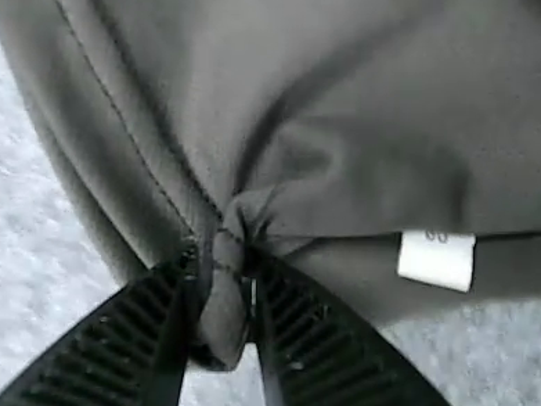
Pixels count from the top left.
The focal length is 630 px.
Question: Need to know if the point at 365,381 is further from the camera than the point at 458,193. Write 1 for yes and 0 for no.
Answer: 0

Question: What is the distance between the point at 489,312 and the point at 486,263, measured point to point?
Answer: 0.6 in

Question: So is the point at 186,107 further from the camera than 9 in, would you say? Write 1 for yes and 0 for no.
Answer: 0

Question: I want to know how far the point at 240,244 is from the point at 386,18.
Answer: 2.1 in

Question: What's the camera's distance to the point at 489,312?
Answer: 5.7 in

Question: Tell me the distance from the viewpoint to the point at 386,18.
Answer: 4.7 in

Question: Need depth of the point at 486,263 from the camera.
Answer: 5.3 in

